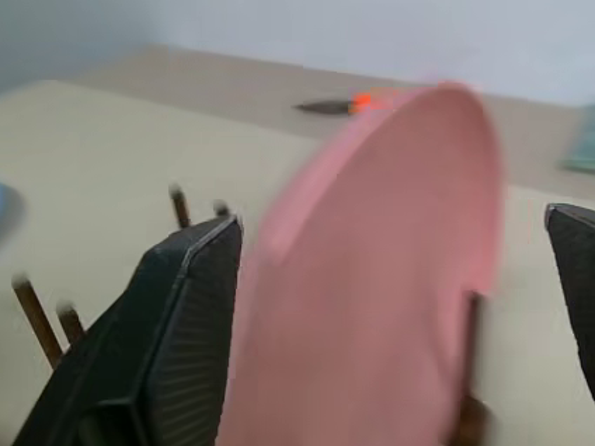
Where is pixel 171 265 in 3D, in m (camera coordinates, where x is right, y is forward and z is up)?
(-0.017, 0.076, -0.006)

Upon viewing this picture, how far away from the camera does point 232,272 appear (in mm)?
95

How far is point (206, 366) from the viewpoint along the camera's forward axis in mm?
78

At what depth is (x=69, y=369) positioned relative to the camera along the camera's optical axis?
0.064 meters

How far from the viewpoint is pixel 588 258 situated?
83 millimetres

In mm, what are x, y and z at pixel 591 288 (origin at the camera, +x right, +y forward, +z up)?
(46, 83, -10)

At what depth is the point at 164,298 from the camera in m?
0.070

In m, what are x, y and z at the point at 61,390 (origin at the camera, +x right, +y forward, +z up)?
(-0.025, 0.062, -0.018)

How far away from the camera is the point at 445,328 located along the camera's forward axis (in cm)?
25.9

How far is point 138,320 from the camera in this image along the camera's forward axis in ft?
0.222

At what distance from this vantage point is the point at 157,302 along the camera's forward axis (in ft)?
0.229

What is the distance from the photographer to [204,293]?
0.079 m
